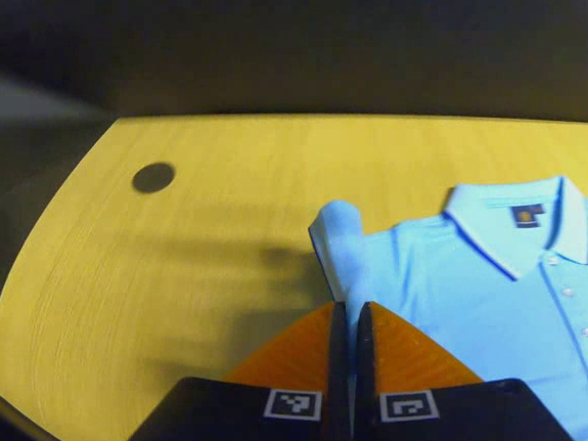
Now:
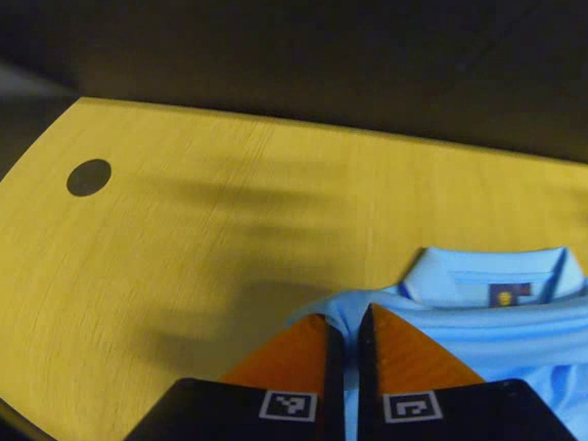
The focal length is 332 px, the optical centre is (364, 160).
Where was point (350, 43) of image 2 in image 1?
[371, 45]
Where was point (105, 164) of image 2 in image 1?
[160, 170]
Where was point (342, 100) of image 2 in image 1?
[364, 93]
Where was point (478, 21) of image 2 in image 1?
[461, 18]
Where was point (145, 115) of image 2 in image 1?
[186, 128]
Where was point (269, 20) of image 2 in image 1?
[309, 32]
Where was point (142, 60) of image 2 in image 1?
[191, 75]
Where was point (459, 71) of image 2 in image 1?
[452, 57]
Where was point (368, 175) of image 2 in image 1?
[395, 150]
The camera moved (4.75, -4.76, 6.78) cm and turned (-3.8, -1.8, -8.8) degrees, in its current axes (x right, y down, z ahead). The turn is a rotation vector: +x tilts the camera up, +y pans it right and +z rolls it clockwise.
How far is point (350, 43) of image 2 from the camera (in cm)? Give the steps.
Match in image 1: (371, 45)
Lens distortion: too large to triangulate
Depth ~ 22.8 cm
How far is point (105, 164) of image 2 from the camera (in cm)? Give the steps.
Match in image 1: (160, 170)
Lens distortion: too large to triangulate
Depth ~ 26.3 cm
